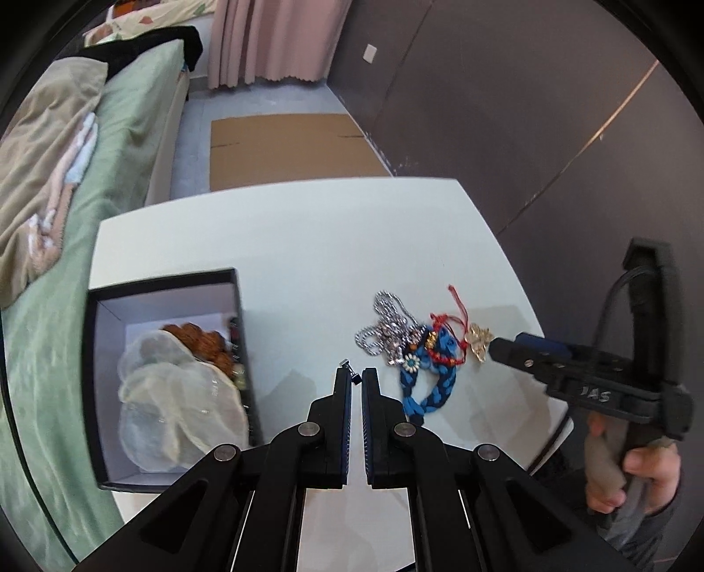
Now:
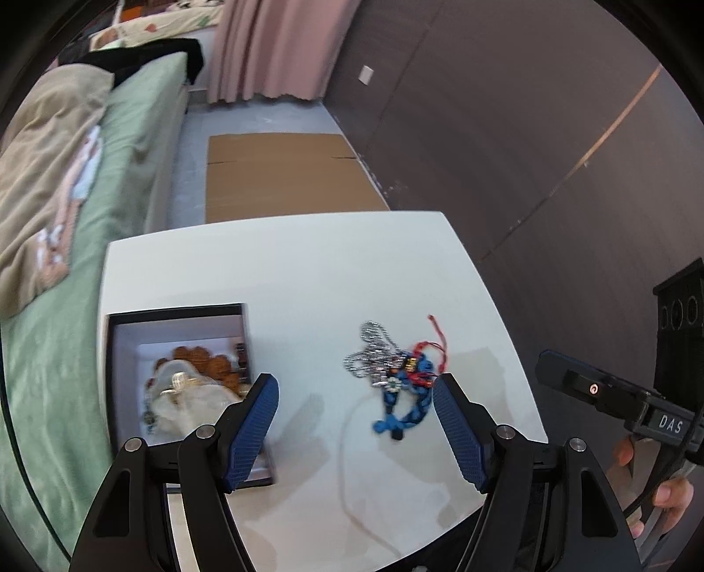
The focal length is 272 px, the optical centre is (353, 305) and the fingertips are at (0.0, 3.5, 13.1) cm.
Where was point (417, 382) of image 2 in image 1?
[438, 359]
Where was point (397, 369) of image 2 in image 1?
[415, 345]
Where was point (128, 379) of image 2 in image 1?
[110, 361]
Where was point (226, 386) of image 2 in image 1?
[218, 367]
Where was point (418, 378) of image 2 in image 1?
[440, 355]
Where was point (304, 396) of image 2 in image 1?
[311, 377]
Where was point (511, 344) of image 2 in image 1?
[536, 317]
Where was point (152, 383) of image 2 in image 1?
[135, 366]
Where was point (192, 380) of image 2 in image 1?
[179, 361]
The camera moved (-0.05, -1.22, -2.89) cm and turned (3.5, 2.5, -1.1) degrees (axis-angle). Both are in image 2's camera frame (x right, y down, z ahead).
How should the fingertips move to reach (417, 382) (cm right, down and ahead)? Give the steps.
In image 1: (438, 359)
Lens distortion: small
Without the rotation = (438, 359) rotated by (-3.5, -2.5, 1.1) degrees = (425, 377)
Parallax in x = 425 - 417 = 8 px, too small to triangulate
Depth ~ 22.6 cm
Right of the camera ~ 5.5 cm
Down from the camera ~ 6.7 cm
Offset = (right, down, depth) - fingertips = (5.5, 6.7, 22.6) - (0.0, 3.5, 13.1) = (5.5, 3.2, 9.5) cm
Between the fingers? no
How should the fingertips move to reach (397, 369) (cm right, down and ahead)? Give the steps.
In image 1: (415, 345)
Lens distortion: small
Without the rotation = (415, 345) rotated by (-3.5, -2.5, 1.1) degrees = (402, 363)
Parallax in y = 363 - 369 = -6 px, too small to triangulate
Depth ~ 23.2 cm
Right of the camera = (x - centre x) * depth / focal length = (397 - 353) * 23.2 / 272 = 3.8 cm
Down from the camera = (y - centre y) * depth / focal length = (369 - 305) * 23.2 / 272 = 5.5 cm
Offset = (right, down, depth) - fingertips = (3.8, 5.5, 23.2) - (0.0, 3.5, 13.1) = (3.8, 2.0, 10.1) cm
Between the fingers? no
